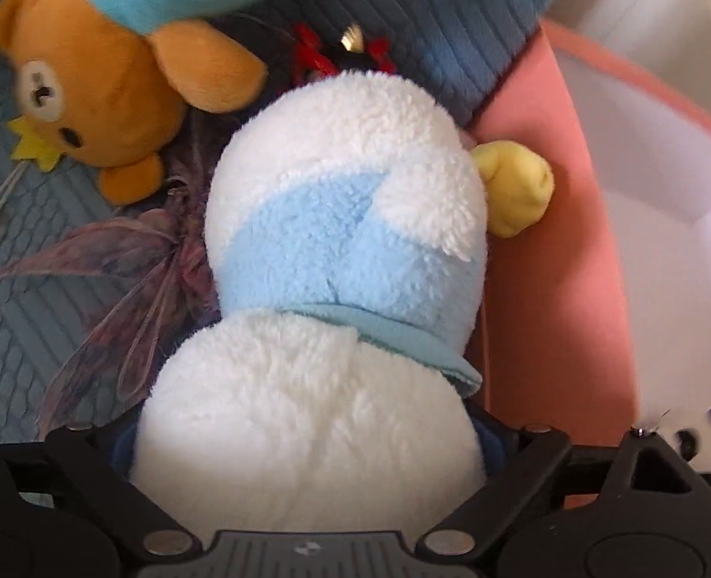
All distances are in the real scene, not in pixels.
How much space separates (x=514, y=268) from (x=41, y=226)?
0.253m

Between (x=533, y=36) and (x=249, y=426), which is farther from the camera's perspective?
(x=533, y=36)

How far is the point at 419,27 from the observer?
0.232 m

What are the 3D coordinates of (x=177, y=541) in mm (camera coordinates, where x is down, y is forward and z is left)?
(37, 59, 25)

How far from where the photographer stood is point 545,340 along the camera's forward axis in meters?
0.216

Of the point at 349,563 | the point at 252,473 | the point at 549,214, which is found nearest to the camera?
the point at 349,563

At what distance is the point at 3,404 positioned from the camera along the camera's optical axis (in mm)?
183

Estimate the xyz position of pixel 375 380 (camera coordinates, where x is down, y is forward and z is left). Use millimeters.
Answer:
(20, 103, -5)

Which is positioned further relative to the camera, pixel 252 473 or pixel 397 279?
pixel 397 279

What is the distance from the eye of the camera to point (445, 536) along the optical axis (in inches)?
2.50

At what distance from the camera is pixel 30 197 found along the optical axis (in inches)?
8.67

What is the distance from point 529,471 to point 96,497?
0.077 meters

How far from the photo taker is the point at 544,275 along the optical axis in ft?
0.728

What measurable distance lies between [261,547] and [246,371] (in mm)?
46

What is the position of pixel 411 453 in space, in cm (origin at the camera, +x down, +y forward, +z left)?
(3.4, 9.7, -1.2)

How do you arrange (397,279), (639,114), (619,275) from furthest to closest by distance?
(639,114)
(619,275)
(397,279)

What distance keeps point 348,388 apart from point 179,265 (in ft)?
0.476

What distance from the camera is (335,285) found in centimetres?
11.4

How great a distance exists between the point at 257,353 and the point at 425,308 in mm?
41

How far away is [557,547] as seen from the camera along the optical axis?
5.8 cm

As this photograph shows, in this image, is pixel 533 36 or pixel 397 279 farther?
pixel 533 36

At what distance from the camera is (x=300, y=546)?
60 millimetres

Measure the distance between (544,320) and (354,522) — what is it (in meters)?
0.162
